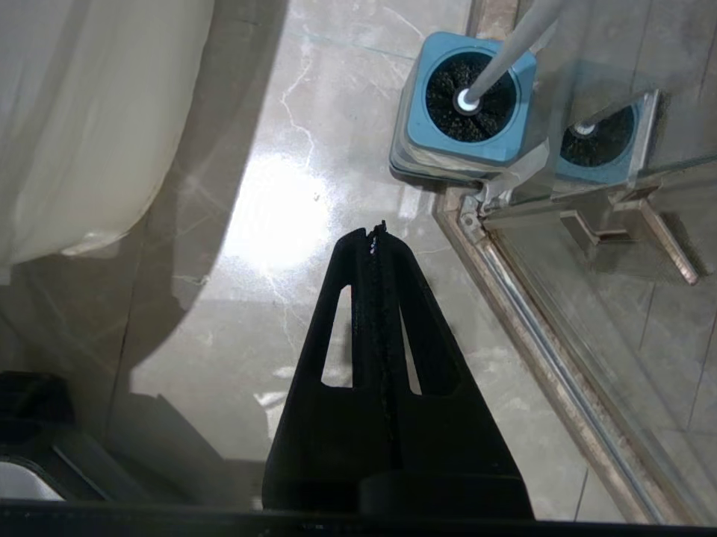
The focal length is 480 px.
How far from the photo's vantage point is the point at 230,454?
22.56 inches

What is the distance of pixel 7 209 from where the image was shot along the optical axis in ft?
0.851

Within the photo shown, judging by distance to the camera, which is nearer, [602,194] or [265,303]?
[602,194]

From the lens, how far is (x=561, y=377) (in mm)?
571

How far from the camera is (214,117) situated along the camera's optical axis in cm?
57.0

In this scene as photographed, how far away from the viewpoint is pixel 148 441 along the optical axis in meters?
0.564

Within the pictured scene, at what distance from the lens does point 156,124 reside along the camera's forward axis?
471 millimetres

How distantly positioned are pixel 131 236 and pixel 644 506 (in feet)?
2.187

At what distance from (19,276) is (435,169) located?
503mm

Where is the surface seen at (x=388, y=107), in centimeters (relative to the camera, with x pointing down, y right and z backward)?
(-19.3, 3.6, -59.0)

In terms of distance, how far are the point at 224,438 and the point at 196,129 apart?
1.216 feet

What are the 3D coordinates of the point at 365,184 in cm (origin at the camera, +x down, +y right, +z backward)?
(-10.0, 0.8, -58.5)

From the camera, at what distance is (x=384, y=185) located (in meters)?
0.586

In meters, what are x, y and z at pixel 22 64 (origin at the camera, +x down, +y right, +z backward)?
(-0.092, -0.152, -0.209)

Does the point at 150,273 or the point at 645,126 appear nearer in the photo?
the point at 645,126

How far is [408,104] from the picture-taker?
0.463m

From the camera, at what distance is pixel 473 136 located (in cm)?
44.0

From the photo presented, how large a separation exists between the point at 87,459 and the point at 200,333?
0.215m

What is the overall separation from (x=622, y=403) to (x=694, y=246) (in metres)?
0.335

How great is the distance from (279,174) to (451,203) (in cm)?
20.3

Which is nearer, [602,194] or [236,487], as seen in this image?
[602,194]
